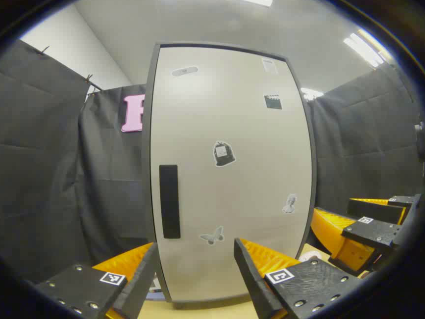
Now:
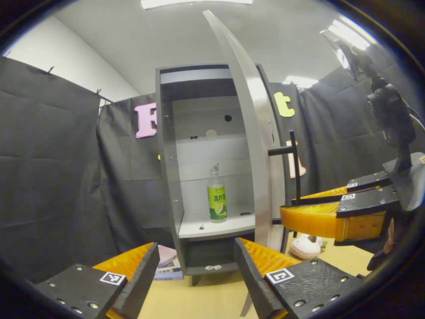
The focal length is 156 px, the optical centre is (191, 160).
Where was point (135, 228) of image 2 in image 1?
[111, 236]
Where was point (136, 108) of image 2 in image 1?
[126, 98]
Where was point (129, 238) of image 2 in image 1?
[104, 246]
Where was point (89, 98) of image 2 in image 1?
[78, 83]
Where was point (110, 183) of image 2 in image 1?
[86, 181]
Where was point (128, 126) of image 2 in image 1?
[114, 117]
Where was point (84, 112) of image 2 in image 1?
[69, 97]
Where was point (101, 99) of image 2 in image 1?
[91, 85]
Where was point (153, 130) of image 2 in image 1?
[141, 125]
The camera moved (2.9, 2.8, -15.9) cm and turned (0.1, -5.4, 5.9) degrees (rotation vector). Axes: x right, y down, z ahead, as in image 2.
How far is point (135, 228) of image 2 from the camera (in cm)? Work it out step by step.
Match in image 1: (111, 236)
Lens distortion: too large to triangulate
Estimated depth ≈ 108.7 cm
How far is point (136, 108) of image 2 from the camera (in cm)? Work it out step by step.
Match in image 1: (126, 98)
Lens distortion: too large to triangulate
Estimated depth ≈ 127.7 cm
